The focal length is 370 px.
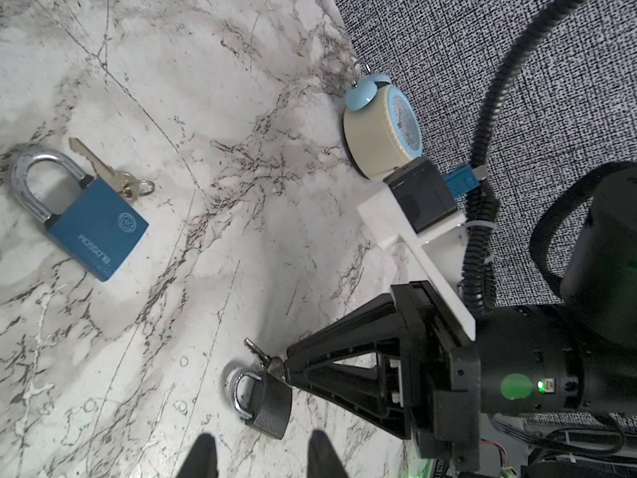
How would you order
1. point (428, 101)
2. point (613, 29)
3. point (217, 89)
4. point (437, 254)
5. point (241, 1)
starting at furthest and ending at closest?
point (428, 101), point (613, 29), point (241, 1), point (217, 89), point (437, 254)

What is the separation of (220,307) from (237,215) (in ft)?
0.21

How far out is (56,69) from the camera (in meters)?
0.17

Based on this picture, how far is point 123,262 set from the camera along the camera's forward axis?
0.605 ft

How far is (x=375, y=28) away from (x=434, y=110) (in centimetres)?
13.0

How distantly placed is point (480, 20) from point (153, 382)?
0.51m

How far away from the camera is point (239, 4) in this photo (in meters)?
0.31

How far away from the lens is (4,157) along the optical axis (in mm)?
148

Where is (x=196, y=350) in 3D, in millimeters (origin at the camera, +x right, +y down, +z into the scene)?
(-73, 62, 211)

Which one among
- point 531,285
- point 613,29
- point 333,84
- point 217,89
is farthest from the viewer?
point 531,285

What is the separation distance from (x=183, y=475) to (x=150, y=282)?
0.465 ft

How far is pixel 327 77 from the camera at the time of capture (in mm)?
407

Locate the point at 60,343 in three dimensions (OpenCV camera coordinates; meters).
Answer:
(-0.118, 0.045, 0.153)

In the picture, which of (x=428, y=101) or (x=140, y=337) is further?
(x=428, y=101)

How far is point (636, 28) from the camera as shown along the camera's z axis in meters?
0.44

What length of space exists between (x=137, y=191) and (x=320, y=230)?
0.580ft

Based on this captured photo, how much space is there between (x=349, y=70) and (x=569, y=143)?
278 mm

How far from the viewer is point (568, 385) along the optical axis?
8.58 inches

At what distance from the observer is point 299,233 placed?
12.38 inches

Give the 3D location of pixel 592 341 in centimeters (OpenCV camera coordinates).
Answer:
(13.6, 4.9, 21.5)

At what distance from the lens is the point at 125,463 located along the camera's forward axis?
0.17 m

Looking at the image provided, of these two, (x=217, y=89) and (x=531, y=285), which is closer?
(x=217, y=89)

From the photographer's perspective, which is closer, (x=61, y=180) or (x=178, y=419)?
(x=61, y=180)
